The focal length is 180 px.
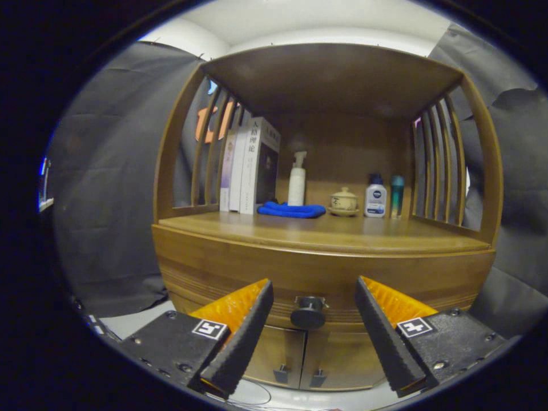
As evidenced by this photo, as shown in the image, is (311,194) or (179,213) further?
(311,194)

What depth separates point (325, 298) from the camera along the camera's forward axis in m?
0.176

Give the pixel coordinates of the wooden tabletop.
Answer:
[321,232]

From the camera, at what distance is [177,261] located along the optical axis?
0.777ft

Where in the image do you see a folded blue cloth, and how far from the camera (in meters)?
[291,209], 0.421 meters

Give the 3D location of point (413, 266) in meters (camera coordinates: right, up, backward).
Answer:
(0.146, -0.078, -0.145)

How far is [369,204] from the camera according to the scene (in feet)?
1.417

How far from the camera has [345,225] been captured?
1.028ft

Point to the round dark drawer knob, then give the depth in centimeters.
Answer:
(308, 312), 14.0 centimeters

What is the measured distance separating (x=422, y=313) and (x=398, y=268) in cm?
10.1

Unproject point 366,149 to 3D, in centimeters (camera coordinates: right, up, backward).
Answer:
(26.9, 19.9, -48.0)

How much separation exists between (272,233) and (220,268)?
0.085m

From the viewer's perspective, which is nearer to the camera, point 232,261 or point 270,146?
point 232,261

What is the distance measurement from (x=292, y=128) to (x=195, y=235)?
48.1cm

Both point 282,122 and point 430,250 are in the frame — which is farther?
point 282,122

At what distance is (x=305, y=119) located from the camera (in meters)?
0.530

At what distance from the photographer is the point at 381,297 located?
0.327 ft

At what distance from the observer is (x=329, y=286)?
17.5 centimetres

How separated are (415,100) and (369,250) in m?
0.467

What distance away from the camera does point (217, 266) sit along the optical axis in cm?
21.4

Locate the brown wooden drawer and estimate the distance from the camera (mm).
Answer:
(321,285), 177 mm
